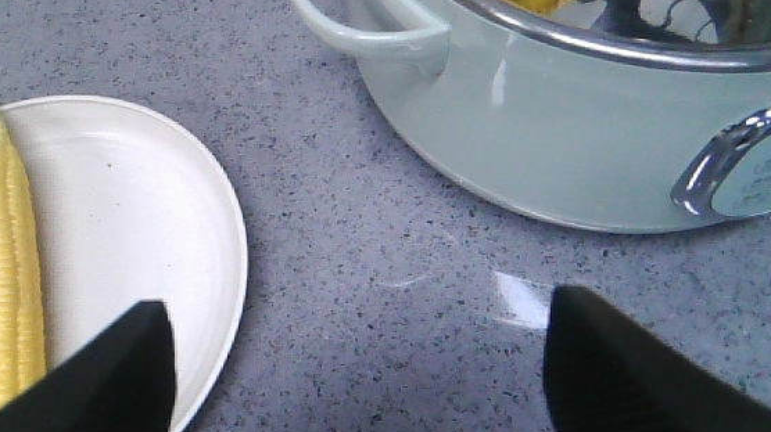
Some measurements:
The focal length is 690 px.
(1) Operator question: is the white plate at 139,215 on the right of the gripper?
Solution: No.
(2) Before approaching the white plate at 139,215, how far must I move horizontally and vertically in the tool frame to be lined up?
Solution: Left: 4.0 in / down: 2.9 in.
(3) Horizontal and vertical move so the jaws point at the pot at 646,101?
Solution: Right: 3.6 in / up: 0.4 in.
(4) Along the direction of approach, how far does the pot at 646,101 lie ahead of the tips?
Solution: 4.2 in.
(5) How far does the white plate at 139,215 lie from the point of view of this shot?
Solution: 13.1 in.
